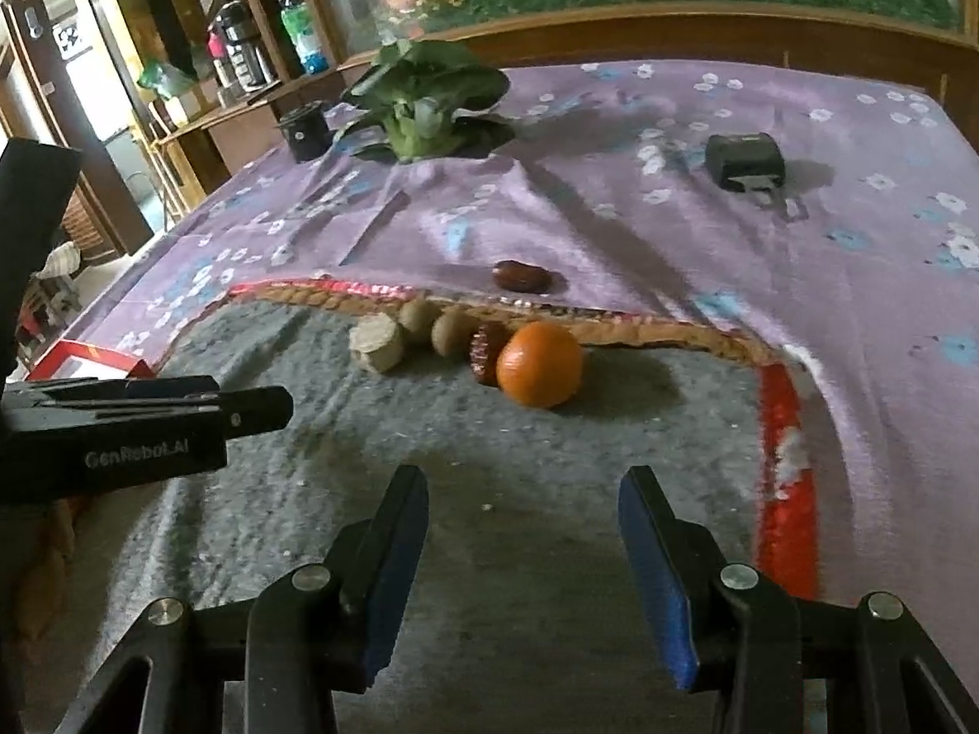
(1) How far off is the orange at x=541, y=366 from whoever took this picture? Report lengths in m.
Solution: Around 0.192 m
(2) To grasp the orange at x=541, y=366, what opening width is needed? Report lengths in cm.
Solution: Around 3.3 cm
